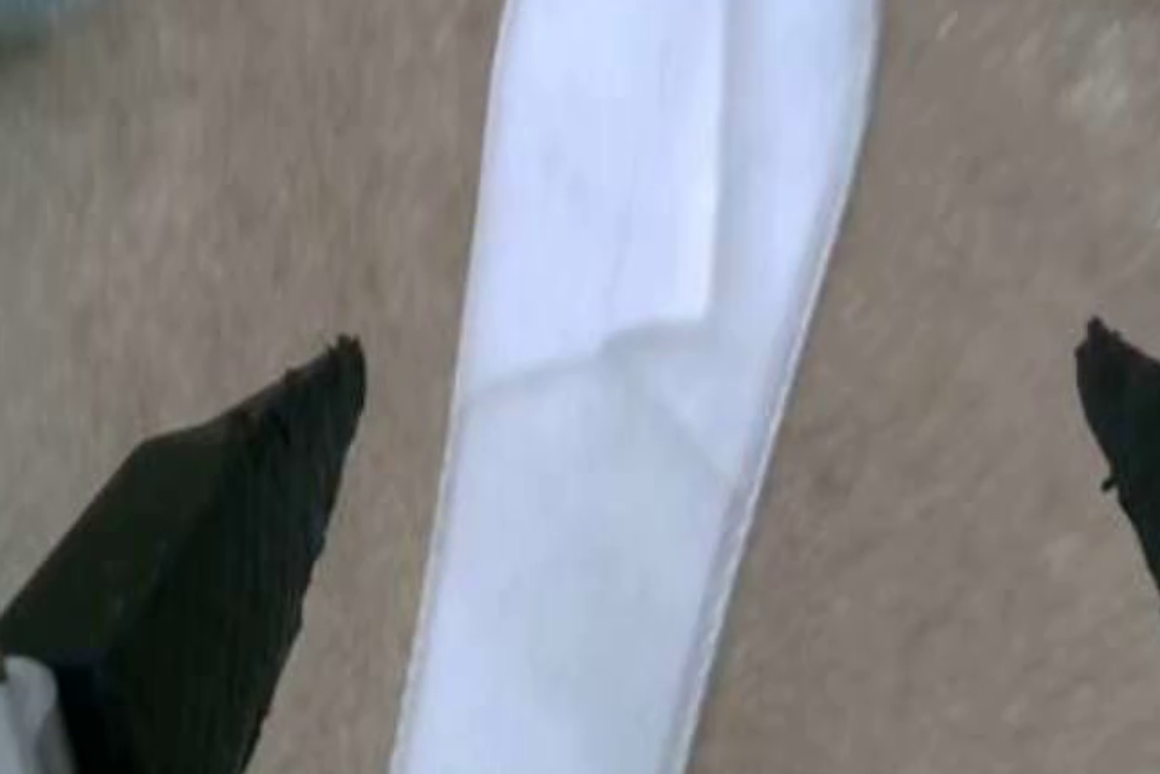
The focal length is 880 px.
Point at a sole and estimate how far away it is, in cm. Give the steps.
Location: (635, 409)
Endpoints: (463, 316), (797, 368)
Apparent size = √((797 - 463)² + (368 - 316)²) = 338 px
Real size ≈ 10.1 cm
Distance from the camera = focal length × real size / apparent size = 880 × 10.1 / 338 = 26.3 cm
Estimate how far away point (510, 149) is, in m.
0.269
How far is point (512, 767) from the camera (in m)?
0.255
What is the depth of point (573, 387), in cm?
25.9
